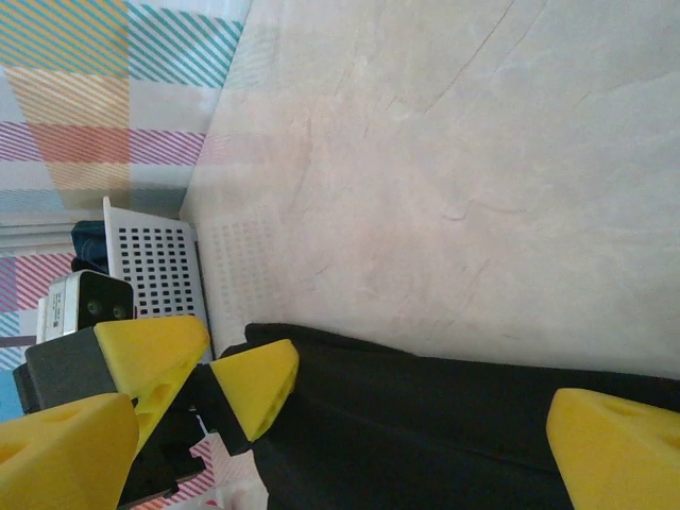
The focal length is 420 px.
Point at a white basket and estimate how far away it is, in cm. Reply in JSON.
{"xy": [152, 255], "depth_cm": 51.7}
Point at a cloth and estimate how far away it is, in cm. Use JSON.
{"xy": [380, 427], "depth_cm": 17.7}
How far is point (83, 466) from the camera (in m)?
0.076
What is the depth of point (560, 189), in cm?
10.2
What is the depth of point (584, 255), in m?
0.098
